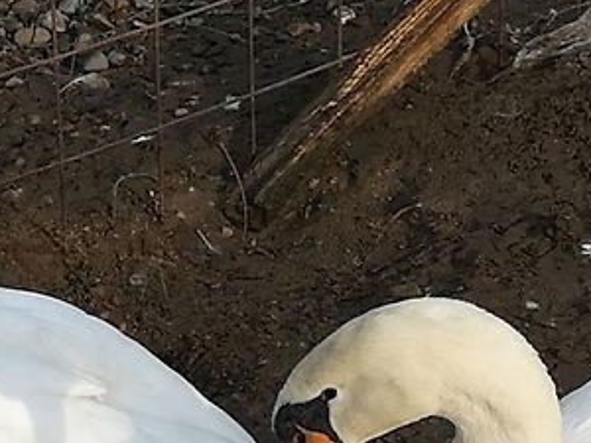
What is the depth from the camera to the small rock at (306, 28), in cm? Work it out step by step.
Opposite edges: (287, 31), (321, 25)
True size across the view ≈ 11.7 cm
Size in pixels = √((321 - 287)² + (31 - 25)²) = 35 px
Focal length ≈ 1940 px
Distance from the camera = focal length × true size / size in pixels = 1940 × 11.7 / 35 = 648.5 cm
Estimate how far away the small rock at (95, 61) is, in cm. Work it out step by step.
Opposite edges: (83, 62), (108, 62)
True size across the view ≈ 8.6 cm
Size in pixels = 108 - 83 = 25 px
Distance from the camera = focal length × true size / size in pixels = 1940 × 8.6 / 25 = 667.4 cm
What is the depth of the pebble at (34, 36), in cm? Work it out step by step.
Opposite edges: (13, 37), (50, 35)
True size across the view ≈ 12.7 cm
Size in pixels = √((50 - 13)² + (37 - 35)²) = 37 px
Distance from the camera = focal length × true size / size in pixels = 1940 × 12.7 / 37 = 665.9 cm
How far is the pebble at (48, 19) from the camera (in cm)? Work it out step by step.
Opposite edges: (40, 21), (67, 21)
True size across the view ≈ 9.6 cm
Size in pixels = 67 - 40 = 27 px
Distance from the camera = focal length × true size / size in pixels = 1940 × 9.6 / 27 = 689.8 cm
